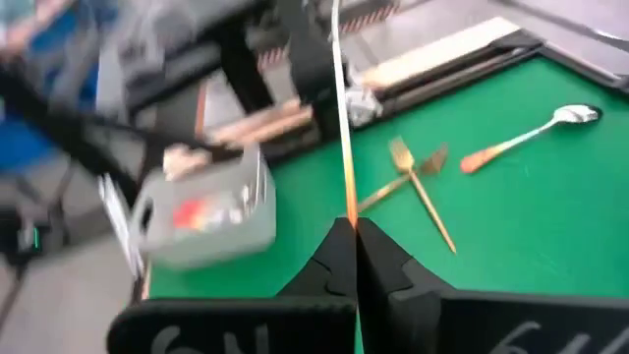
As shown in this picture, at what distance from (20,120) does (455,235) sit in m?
0.554

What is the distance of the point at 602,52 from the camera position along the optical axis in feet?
5.586

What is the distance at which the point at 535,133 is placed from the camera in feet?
1.431

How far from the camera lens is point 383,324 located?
6.6 cm

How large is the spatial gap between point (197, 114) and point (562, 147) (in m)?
2.478

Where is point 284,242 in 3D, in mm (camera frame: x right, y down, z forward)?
(-48, 90, 448)

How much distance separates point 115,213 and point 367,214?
38.7cm

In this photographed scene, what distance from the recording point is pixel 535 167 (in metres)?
0.406

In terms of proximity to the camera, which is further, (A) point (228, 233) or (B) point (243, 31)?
(B) point (243, 31)

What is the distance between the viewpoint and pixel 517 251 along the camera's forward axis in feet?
1.133

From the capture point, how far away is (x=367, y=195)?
45.9 centimetres

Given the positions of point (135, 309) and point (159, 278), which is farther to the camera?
point (159, 278)

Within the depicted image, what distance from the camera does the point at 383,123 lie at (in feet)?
1.816

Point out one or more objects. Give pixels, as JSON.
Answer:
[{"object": "slim utensil", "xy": [346, 147]}]

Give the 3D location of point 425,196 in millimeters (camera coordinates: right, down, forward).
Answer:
(141, 24, 424)

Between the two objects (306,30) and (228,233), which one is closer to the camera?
(228,233)

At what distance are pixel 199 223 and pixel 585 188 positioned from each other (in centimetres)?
52.6

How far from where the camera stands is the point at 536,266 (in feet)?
1.082
